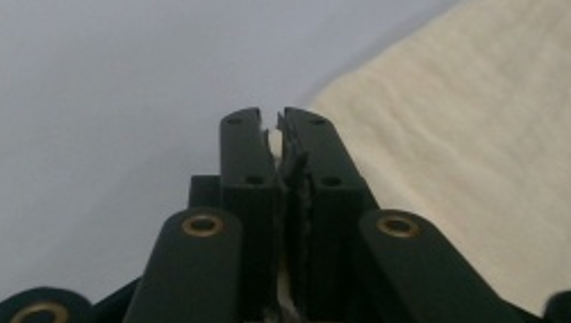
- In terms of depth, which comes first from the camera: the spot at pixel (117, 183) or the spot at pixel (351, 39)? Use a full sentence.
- Comparing the spot at pixel (117, 183) and the spot at pixel (351, 39), the smaller distance from the camera belongs to the spot at pixel (117, 183).
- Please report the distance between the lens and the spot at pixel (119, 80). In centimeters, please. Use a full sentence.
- The distance from the camera to the spot at pixel (119, 80) comes out to 12.9 centimetres.
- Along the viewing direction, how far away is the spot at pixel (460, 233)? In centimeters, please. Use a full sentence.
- The scene depth at the spot at pixel (460, 233) is 13.6 centimetres.
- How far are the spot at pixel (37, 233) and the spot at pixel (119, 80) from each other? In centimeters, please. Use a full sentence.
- The distance separating the spot at pixel (37, 233) and the spot at pixel (119, 80) is roughly 4.6 centimetres.
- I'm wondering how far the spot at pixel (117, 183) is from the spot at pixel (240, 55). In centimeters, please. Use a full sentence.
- The straight-line distance between the spot at pixel (240, 55) and the spot at pixel (117, 183) is 5.0 centimetres.
